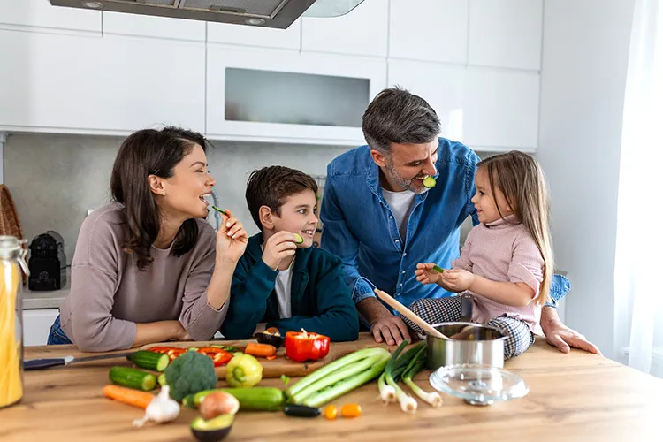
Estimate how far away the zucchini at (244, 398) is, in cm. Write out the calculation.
Opposite edges: (187, 398), (285, 398)
Physical span ≈ 17.4 cm
Span in pixels = 285 - 187 = 98 px
Focal length ≈ 620 px
Depth = focal length · physical span / span in pixels = 620 · 17.4 / 98 = 110.1 cm
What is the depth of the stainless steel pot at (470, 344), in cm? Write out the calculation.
Opposite edges: (426, 346), (504, 343)
Physical span ≈ 16.3 cm
Span in pixels = √((504 - 426)² + (346 - 343)²) = 78 px
Depth = focal length · physical span / span in pixels = 620 · 16.3 / 78 = 129.6 cm
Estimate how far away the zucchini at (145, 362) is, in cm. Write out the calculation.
Opposite edges: (126, 355), (168, 364)
Physical span ≈ 9.0 cm
Span in pixels = √((168 - 126)² + (364 - 355)²) = 43 px
Depth = focal length · physical span / span in pixels = 620 · 9.0 / 43 = 129.8 cm
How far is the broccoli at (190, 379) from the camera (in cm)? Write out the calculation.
Opposite edges: (165, 382), (213, 364)
Physical span ≈ 9.3 cm
Span in pixels = √((213 - 165)² + (382 - 364)²) = 51 px
Depth = focal length · physical span / span in pixels = 620 · 9.3 / 51 = 113.1 cm
